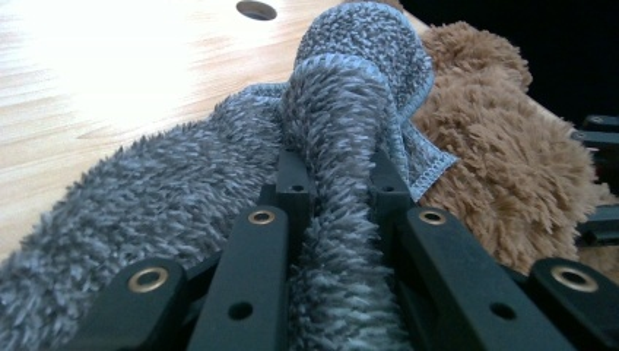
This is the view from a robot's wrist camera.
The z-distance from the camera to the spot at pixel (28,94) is 223 mm.
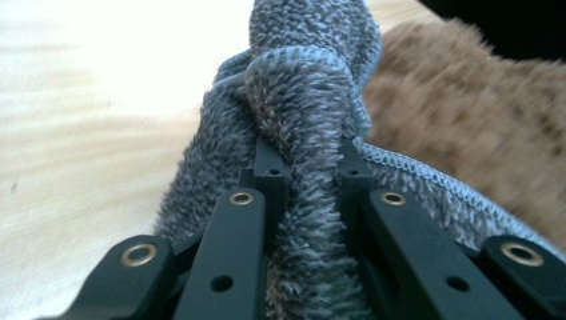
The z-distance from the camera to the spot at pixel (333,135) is 93 mm.
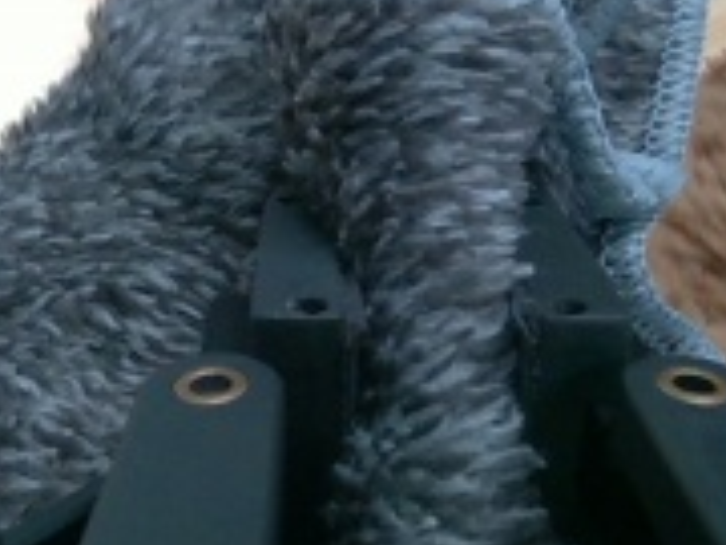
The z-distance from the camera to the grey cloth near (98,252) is 107 mm.
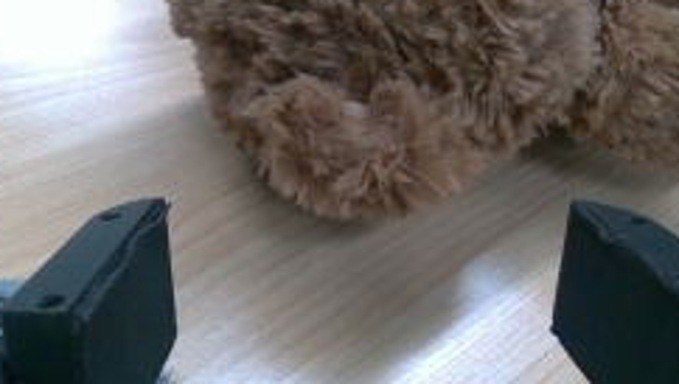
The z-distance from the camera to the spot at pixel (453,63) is 171 mm.
